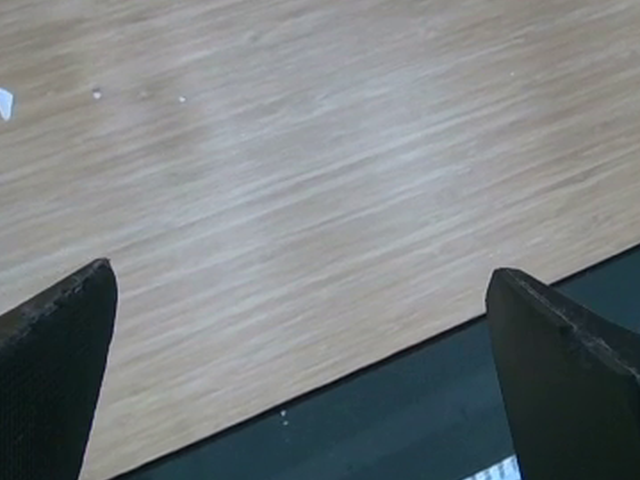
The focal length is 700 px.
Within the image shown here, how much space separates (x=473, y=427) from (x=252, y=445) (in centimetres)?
15.3

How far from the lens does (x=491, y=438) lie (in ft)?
1.615

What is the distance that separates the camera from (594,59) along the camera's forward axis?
45.6 centimetres

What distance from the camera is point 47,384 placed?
0.108 metres

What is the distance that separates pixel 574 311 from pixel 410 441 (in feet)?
1.246

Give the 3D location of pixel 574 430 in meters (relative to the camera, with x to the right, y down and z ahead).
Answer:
(0.037, 0.027, 0.103)

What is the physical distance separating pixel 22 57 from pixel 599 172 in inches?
14.55

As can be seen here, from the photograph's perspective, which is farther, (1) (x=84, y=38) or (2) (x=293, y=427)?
(2) (x=293, y=427)

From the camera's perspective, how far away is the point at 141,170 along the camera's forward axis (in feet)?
1.264

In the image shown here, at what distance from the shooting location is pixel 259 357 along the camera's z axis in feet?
1.417

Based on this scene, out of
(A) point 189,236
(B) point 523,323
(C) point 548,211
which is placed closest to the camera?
(B) point 523,323

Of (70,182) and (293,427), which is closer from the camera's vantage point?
(70,182)

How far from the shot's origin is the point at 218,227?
0.406m

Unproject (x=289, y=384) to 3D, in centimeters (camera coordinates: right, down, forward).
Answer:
(-1.9, 8.9, 44.2)

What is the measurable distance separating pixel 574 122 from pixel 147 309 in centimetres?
29.9

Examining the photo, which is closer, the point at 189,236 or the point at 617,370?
the point at 617,370

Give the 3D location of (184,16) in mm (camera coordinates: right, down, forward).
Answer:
(-74, -121, 373)

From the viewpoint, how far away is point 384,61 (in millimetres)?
412

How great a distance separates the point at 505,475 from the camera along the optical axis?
504 millimetres

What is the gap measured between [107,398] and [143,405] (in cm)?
2.1

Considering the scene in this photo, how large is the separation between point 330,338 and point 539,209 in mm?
164

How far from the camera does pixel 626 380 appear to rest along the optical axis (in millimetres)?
86

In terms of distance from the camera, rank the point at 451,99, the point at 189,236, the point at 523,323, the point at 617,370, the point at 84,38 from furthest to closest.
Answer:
the point at 451,99
the point at 189,236
the point at 84,38
the point at 523,323
the point at 617,370
